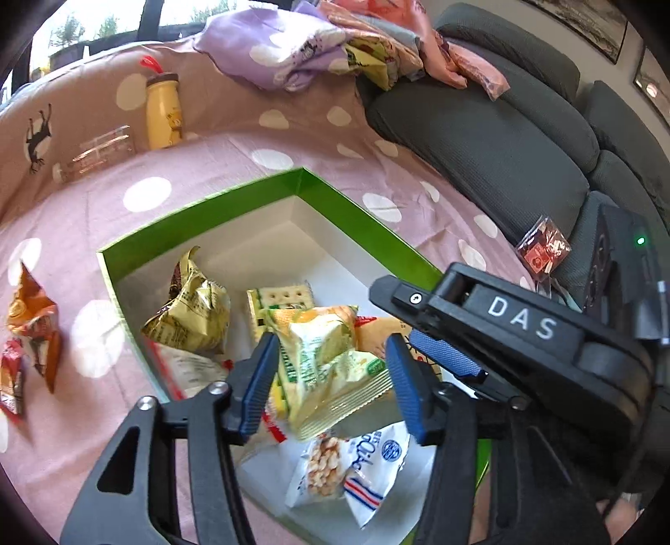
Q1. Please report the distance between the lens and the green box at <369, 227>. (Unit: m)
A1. About 0.224 meters.

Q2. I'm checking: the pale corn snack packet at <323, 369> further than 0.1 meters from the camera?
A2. Yes

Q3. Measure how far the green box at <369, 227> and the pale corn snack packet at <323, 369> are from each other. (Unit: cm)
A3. approx 13.2 centimeters

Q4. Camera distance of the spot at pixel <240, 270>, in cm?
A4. Estimated at 23.0 centimeters.

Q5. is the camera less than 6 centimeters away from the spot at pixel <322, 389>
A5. No

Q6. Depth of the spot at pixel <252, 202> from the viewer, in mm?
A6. Looks like 220 millimeters.

